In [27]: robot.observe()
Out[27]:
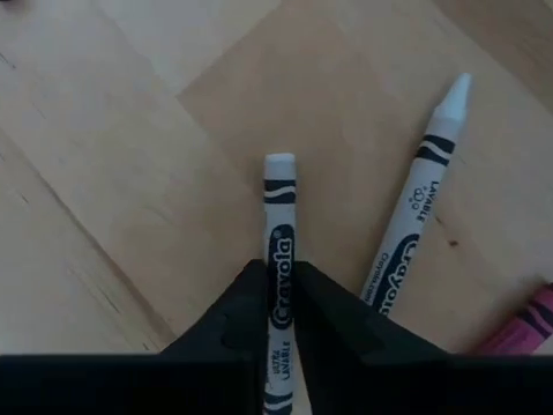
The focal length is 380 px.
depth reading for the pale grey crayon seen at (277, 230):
10 cm
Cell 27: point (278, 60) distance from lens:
10 cm
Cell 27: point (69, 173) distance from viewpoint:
10 cm
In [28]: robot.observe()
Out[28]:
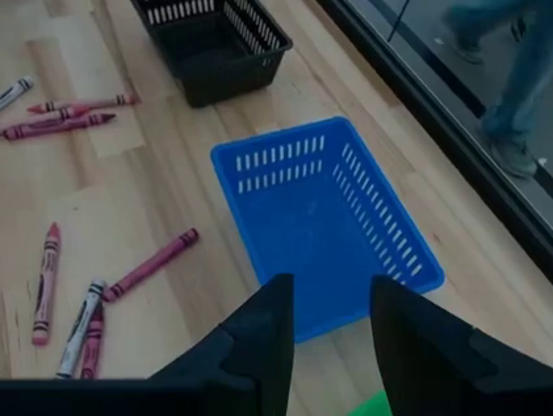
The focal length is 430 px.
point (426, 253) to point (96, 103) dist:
32 cm
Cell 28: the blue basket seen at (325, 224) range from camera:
35 cm
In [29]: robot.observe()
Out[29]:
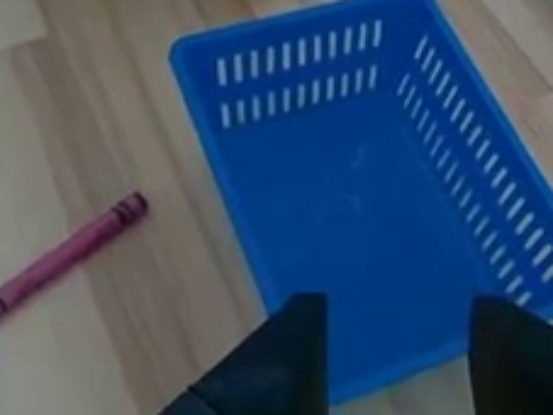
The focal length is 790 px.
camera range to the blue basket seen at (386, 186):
35 cm
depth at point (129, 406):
30 cm
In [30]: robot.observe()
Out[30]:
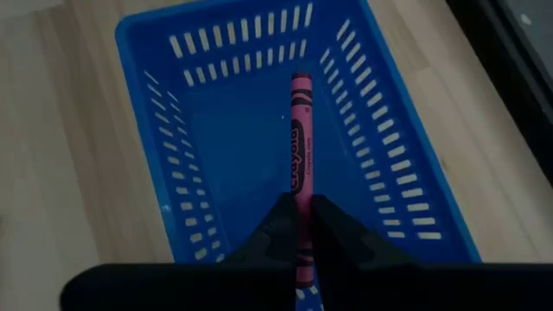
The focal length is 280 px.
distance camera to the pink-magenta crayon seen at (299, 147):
10 cm
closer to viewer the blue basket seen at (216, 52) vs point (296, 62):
the blue basket seen at (216, 52)
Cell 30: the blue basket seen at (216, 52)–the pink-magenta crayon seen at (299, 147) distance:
8 cm
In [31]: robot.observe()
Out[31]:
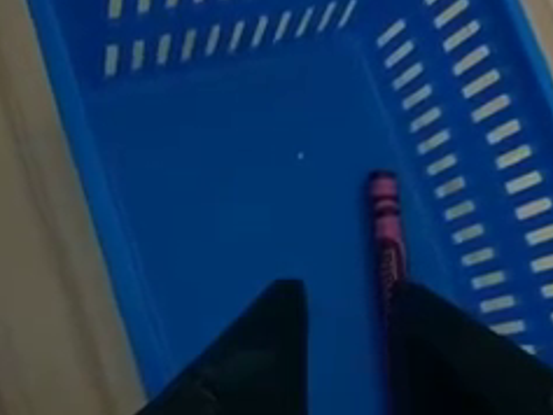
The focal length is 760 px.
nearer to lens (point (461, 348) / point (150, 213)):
point (461, 348)
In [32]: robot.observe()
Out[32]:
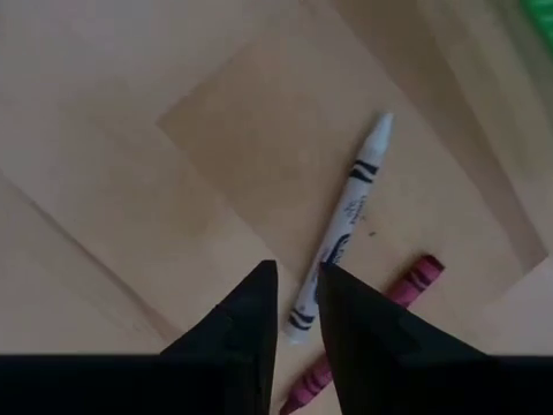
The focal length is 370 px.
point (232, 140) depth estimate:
13 cm
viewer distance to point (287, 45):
12 cm
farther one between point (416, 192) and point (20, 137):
point (416, 192)
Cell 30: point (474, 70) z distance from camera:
20 cm
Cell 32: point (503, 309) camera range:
17 cm
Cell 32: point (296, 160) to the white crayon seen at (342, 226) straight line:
3 cm
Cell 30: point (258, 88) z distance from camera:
18 cm
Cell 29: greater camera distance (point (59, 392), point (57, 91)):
point (57, 91)
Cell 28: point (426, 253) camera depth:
28 cm
